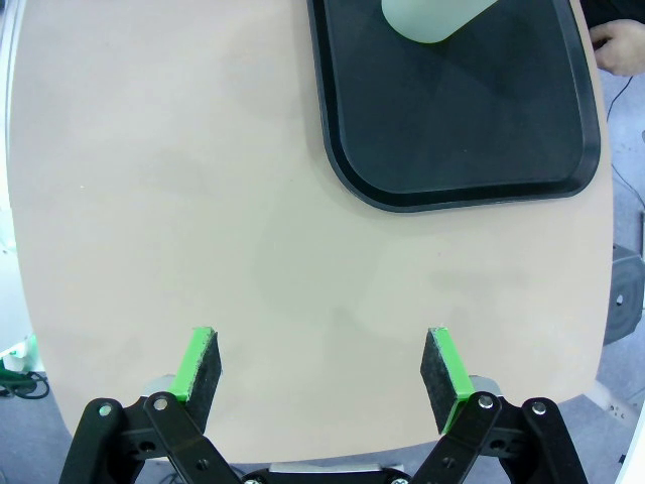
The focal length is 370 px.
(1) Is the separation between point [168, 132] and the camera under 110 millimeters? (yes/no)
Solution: No.
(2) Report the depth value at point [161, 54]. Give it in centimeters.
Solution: 25.5 centimeters.
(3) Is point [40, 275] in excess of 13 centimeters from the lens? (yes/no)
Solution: Yes.
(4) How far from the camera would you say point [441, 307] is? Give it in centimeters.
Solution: 30.2 centimeters.
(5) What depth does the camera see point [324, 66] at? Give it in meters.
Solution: 0.256 meters.
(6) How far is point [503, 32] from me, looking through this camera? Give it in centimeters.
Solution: 26.1 centimeters.
